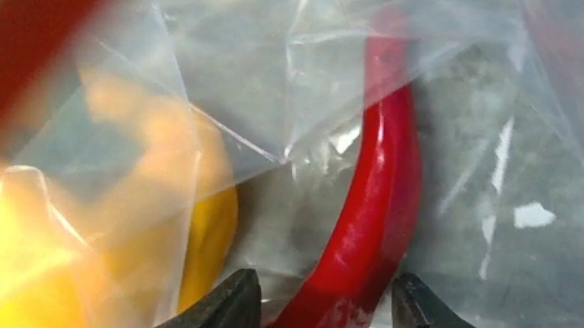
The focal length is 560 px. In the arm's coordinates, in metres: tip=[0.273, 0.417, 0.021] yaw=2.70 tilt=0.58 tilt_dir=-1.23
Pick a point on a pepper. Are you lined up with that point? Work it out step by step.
Pepper: at (319, 326)
Going straight down, the gripper lands at: (325, 287)
Gap right in the image ≈ 0.004 m
Gap up in the image ≈ -0.004 m
Image right, in the arm's axes = (cos(yaw), sin(yaw)) = (cos(2.70), sin(2.70)) = (-0.904, 0.427)
Image up, in the arm's axes = (-sin(yaw), cos(yaw)) = (-0.427, -0.904)
Move = gap right × image right + gap up × image up = 0.004 × (-0.904, 0.427) + (-0.004) × (-0.427, -0.904) = (-0.002, 0.005) m
Target = tip + move = (0.273, 0.417) + (-0.002, 0.005) = (0.271, 0.422) m
Distance to move = √((-0.002)² + 0.005²) = 0.005 m
Lined up (within 0.02 m)? 0.005 < 0.02, so yes
